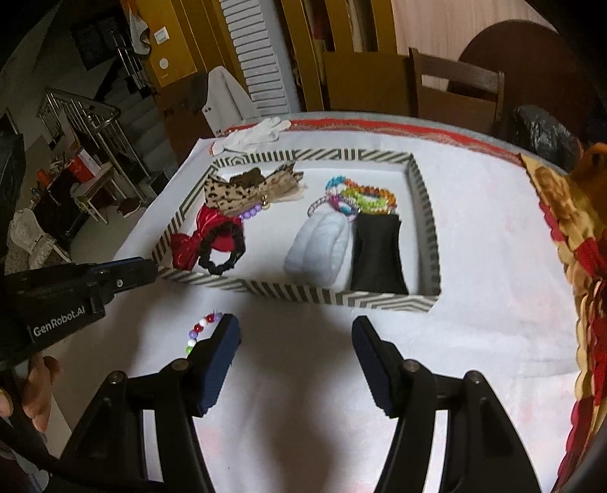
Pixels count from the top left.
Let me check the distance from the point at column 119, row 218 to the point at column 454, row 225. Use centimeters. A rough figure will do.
About 273 centimeters, straight-line.
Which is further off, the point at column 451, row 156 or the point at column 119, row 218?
That's the point at column 119, row 218.
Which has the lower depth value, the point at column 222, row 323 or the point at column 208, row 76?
Should be the point at column 222, row 323.
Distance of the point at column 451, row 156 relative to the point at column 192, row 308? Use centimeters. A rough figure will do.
Close to 48 centimeters.
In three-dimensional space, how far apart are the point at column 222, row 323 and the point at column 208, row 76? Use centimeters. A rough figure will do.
108 centimeters or so.
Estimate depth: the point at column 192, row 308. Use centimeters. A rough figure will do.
25 centimeters, roughly.
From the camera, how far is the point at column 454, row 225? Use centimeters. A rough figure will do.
I'd estimate 24 centimeters.
